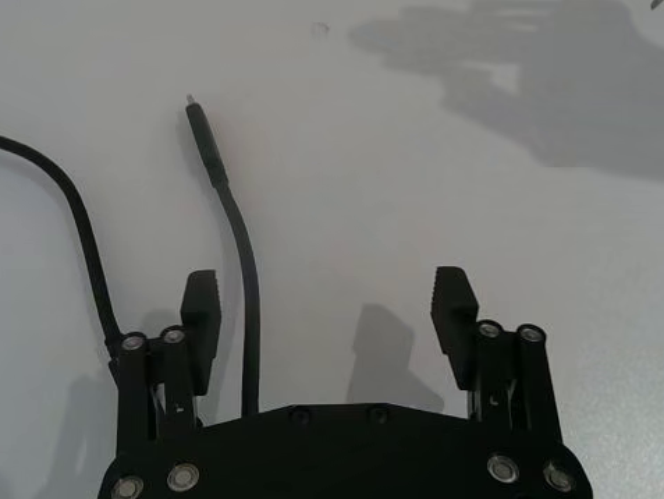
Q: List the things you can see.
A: Gripper jaws, black cable with a connector, pale surface, shadows
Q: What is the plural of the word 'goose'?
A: Geese
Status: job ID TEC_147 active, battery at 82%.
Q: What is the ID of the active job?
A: The active job ID is TEC_147.
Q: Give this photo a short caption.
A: Open gripper above a pale surface
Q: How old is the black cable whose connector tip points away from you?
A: I can't tell the cable's age from a photo.
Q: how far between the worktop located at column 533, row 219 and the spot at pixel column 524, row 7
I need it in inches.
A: 4.8 in
